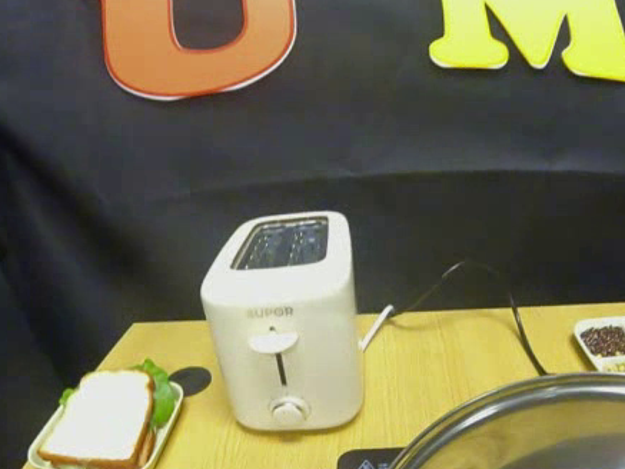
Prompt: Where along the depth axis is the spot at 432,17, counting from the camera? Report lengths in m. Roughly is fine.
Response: roughly 0.55 meters

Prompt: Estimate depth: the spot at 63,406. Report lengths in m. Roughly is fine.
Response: roughly 0.37 meters

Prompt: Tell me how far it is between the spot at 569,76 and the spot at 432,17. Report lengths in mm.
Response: roughly 212 millimeters

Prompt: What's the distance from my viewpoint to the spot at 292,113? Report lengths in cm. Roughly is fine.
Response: roughly 58 centimeters

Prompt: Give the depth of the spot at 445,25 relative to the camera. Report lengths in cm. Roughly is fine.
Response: roughly 55 centimeters

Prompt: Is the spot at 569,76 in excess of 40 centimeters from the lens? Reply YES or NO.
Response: YES

